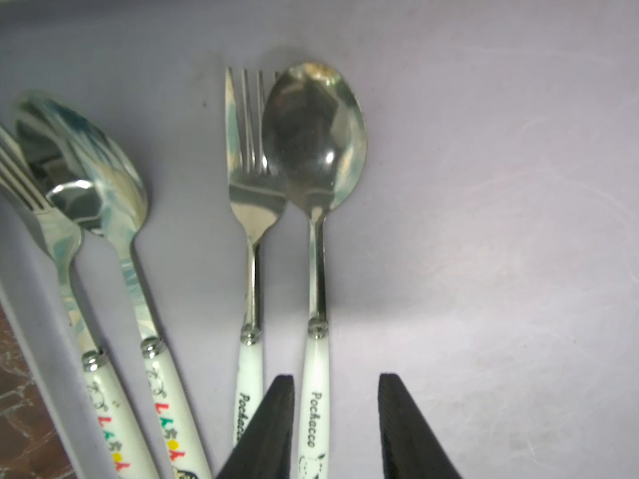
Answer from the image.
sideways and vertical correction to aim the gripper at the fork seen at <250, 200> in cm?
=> left 3.3; up 4.0
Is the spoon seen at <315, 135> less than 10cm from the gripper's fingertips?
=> yes
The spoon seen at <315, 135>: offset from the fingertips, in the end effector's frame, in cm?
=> left 0.6; up 6.6; forward 3.6
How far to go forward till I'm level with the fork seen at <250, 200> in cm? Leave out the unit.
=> 4.6
